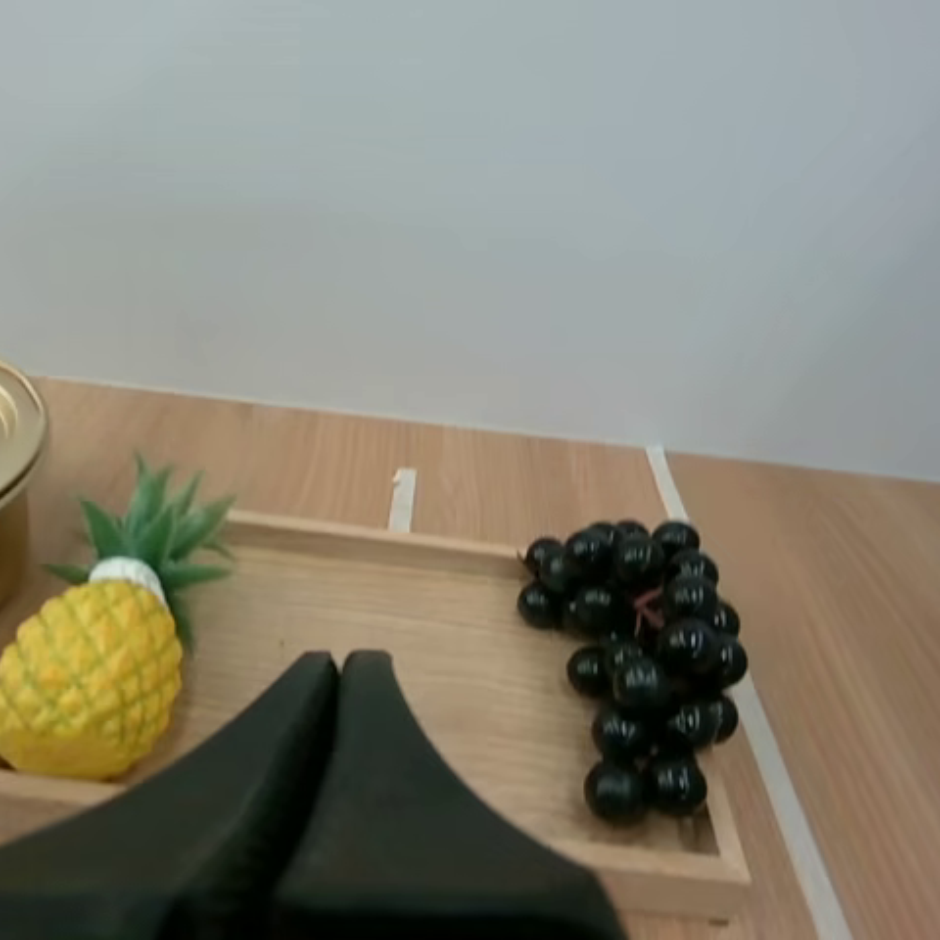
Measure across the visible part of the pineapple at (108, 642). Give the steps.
Actual span ≈ 12.5 cm
Edges: (43, 773), (188, 484)
Span in pixels = sqrt((188 - 43)^2 + (773 - 484)^2) = 323 px
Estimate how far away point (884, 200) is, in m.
0.421
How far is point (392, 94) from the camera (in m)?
0.404
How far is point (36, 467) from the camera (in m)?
0.314
